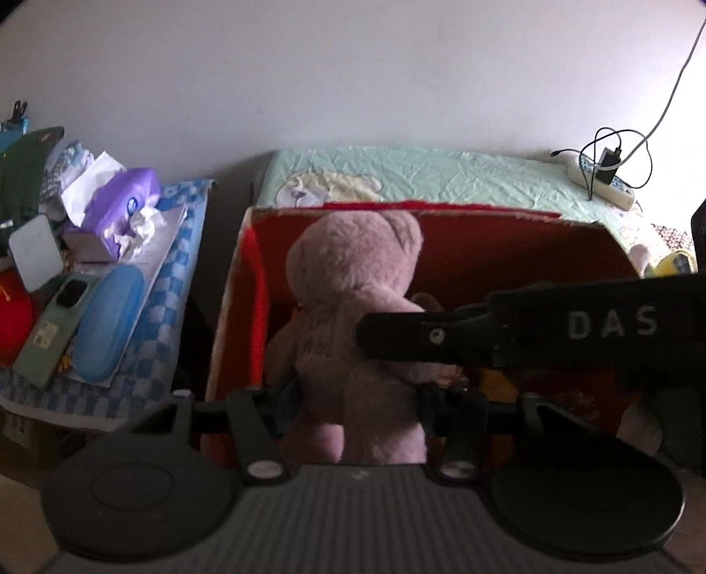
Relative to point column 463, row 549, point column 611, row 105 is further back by 43.7 cm.
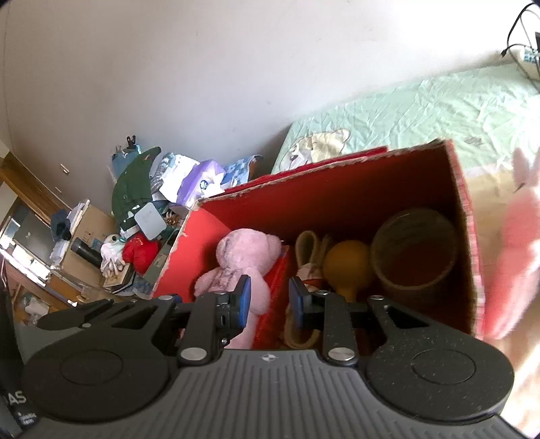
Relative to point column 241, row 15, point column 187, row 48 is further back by 9.2 cm.
